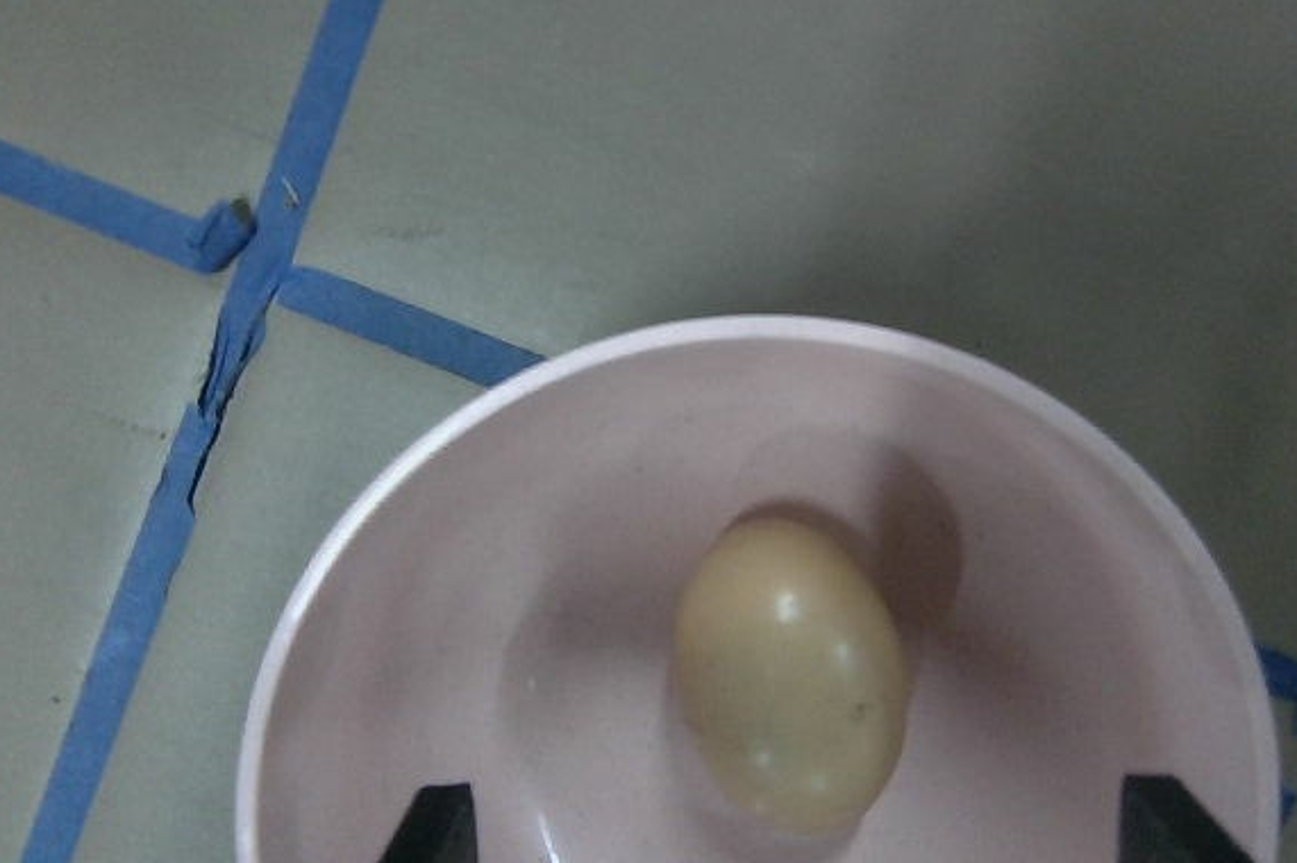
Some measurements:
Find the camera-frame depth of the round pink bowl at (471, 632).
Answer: roughly 198 mm
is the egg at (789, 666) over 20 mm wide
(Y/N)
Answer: Y
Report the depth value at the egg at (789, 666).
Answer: roughly 181 mm
